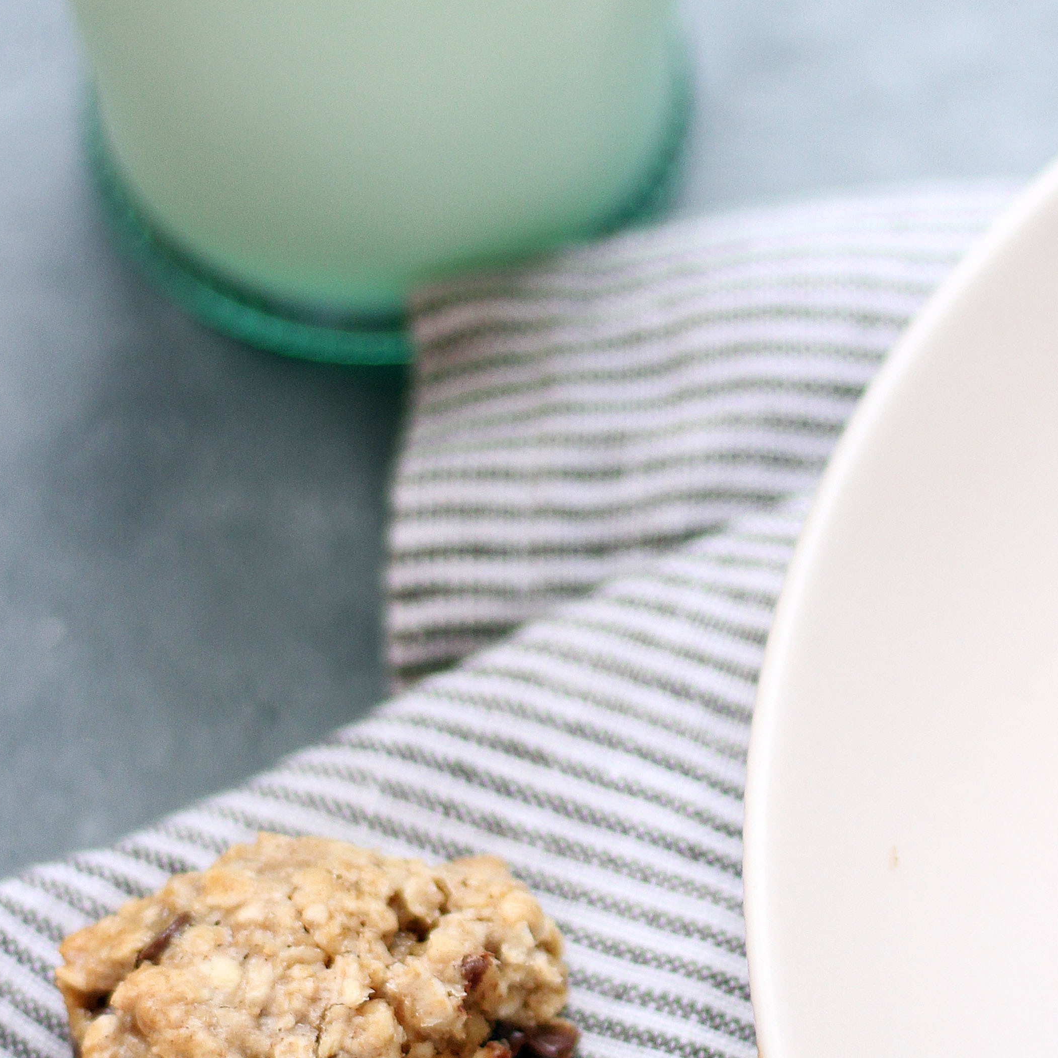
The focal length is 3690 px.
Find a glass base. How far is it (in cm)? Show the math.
Position in the image: (320, 320)
Endpoints: (153, 283), (669, 200)
Size in pixels = sqrt((669 - 153)^2 + (283 - 200)^2) = 523 px
Actual size: about 6.3 cm
Distance from the camera = focal length * actual size / size in pixels = 3690 * 6.3 / 523 = 44.4 cm
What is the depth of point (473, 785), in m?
0.391
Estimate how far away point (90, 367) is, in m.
0.449
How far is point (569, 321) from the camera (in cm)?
42.5
